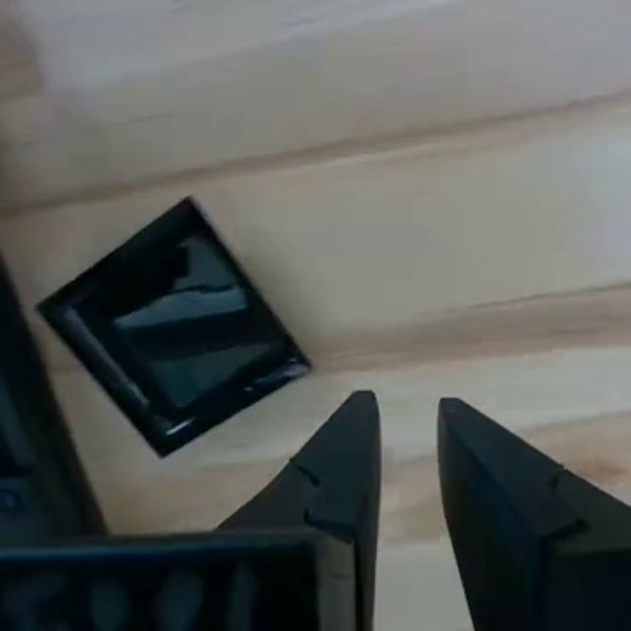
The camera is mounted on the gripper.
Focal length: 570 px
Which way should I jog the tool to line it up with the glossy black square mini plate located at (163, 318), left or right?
left
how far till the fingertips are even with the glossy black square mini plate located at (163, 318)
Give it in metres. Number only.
0.079
